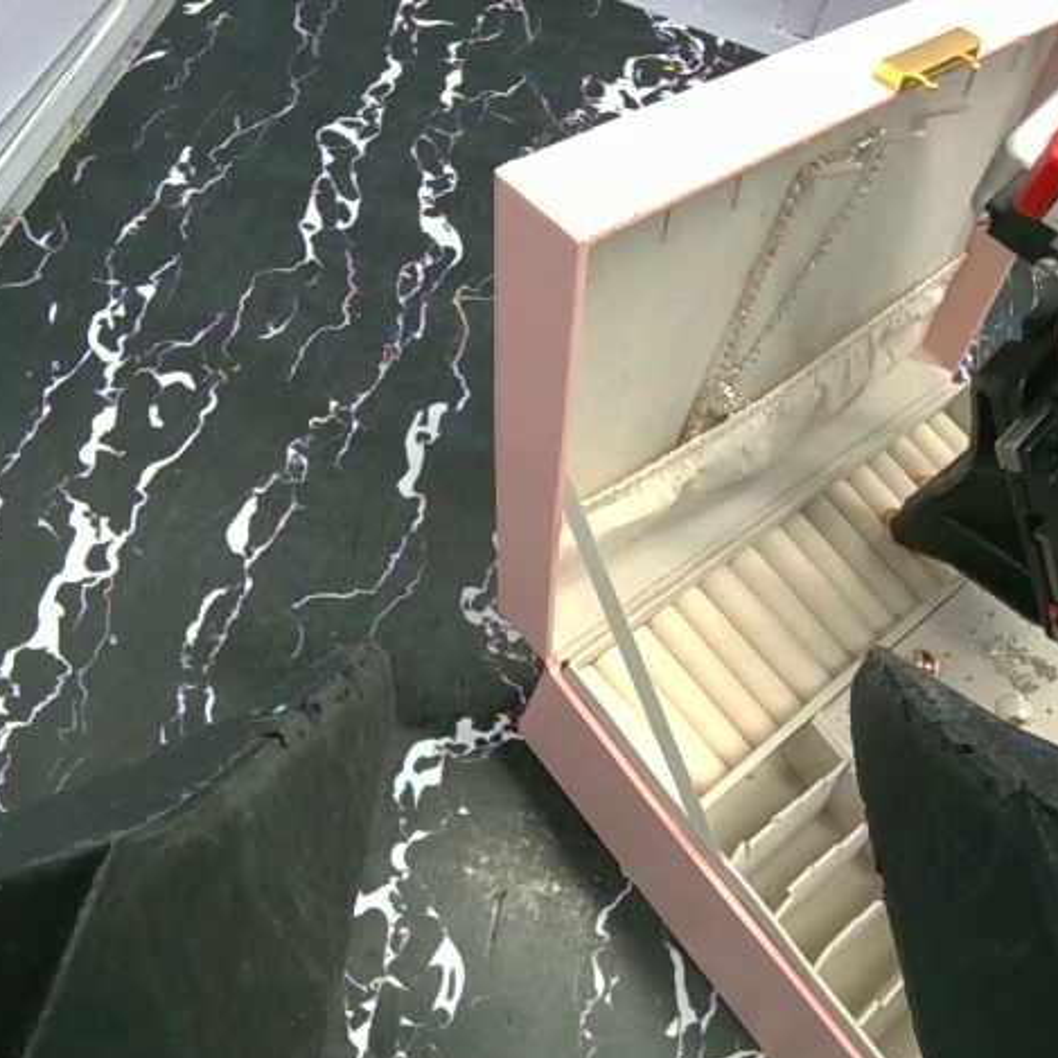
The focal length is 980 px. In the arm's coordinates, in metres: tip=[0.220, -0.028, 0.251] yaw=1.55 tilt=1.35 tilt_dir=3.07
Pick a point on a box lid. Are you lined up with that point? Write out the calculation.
Box lid: pixel (734, 237)
Going straight down, the gripper lands at: (474, 888)
Error right in the picture ≈ 0.041 m
Error up in the picture ≈ 0.141 m
Picture right, in the arm's axes = (cos(yaw), sin(yaw)) = (cos(1.55), sin(1.55)) = (0.021, 1.000)
Picture up, in the arm's axes = (-sin(yaw), cos(yaw)) = (-1.000, 0.021)
Move = error right × picture right + error up × picture up = 0.041 × (0.021, 1.000) + 0.141 × (-1.000, 0.021) = (-0.140, 0.044) m
Goal = tip + move = (0.220, -0.028) + (-0.140, 0.044) = (0.080, 0.016) m
Length of the move = √((-0.140)² + 0.044²) = 0.147 m
Lined up (within 0.02 m)? 0.147 ≥ 0.02, so no
